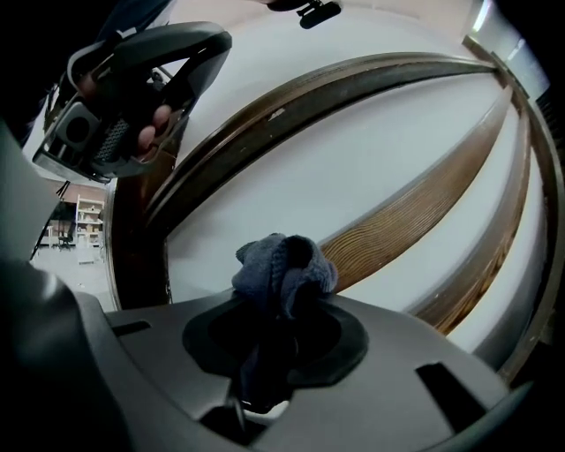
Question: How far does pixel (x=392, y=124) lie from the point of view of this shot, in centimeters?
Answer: 14.5 centimeters

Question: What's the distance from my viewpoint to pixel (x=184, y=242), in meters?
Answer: 0.266 meters

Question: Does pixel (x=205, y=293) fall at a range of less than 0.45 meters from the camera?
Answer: yes

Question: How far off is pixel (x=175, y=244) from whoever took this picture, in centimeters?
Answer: 28.0 centimeters

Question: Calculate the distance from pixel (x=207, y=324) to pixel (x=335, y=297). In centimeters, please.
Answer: 7.6 centimeters

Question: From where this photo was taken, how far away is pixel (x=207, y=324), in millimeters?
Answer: 48 millimeters

